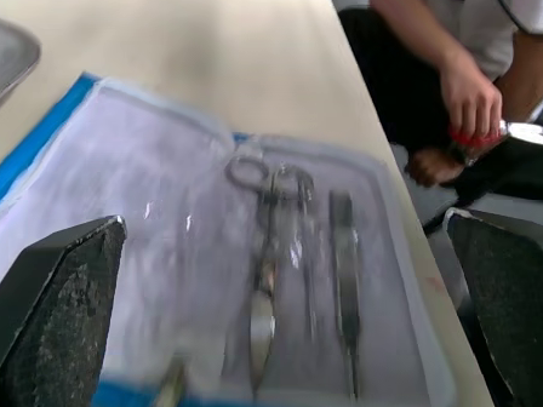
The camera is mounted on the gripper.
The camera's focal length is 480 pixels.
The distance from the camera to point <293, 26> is 0.454 metres.
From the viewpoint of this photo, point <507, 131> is 0.811 metres away.
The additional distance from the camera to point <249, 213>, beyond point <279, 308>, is 0.036 metres.
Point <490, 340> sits 0.090 metres from the camera.
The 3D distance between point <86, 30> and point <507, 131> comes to 0.704 metres.
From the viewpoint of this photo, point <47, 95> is 0.264 metres away.
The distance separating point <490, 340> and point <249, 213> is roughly 0.142 metres.
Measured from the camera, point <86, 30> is 0.353 metres away.
